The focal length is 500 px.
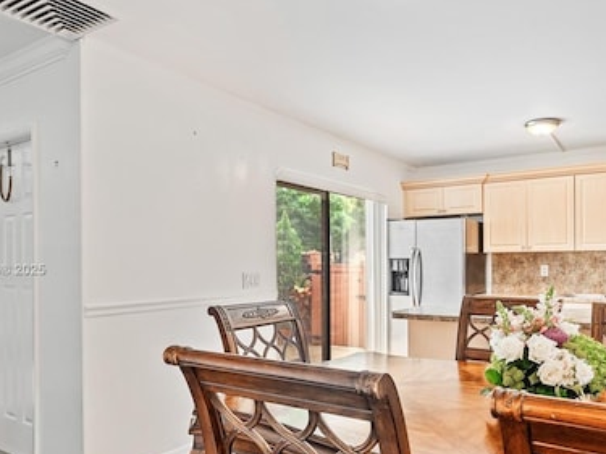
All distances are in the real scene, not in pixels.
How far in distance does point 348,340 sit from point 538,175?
258cm

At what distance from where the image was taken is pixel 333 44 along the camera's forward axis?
2773mm

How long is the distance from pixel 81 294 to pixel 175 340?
2.20ft

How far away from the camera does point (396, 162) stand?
222 inches

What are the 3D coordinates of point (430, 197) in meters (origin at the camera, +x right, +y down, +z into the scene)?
(1.45, -0.32, 5.55)

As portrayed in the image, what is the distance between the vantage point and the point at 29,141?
10.5 feet

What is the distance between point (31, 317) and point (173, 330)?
0.81 meters

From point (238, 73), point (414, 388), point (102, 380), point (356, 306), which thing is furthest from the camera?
point (356, 306)

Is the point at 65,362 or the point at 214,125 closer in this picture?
the point at 65,362

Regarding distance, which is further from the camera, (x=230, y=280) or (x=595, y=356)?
(x=230, y=280)

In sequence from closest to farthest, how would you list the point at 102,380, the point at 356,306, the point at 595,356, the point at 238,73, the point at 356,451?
the point at 356,451 → the point at 595,356 → the point at 102,380 → the point at 238,73 → the point at 356,306

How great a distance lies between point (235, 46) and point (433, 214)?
11.0 feet

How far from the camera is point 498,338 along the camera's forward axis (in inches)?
50.7

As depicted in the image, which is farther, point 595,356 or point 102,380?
point 102,380

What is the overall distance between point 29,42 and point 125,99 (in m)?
0.54

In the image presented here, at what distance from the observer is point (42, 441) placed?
2843mm

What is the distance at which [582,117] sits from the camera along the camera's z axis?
3908mm

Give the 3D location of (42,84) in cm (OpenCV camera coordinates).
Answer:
(-141, -77, 300)

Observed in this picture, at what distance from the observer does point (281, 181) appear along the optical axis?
4.16m

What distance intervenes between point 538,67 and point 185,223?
2.38 meters

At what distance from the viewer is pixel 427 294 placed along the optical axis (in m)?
5.09

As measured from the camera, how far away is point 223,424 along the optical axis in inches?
43.4

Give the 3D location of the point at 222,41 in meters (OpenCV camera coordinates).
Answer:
(-0.41, -0.97, 2.80)
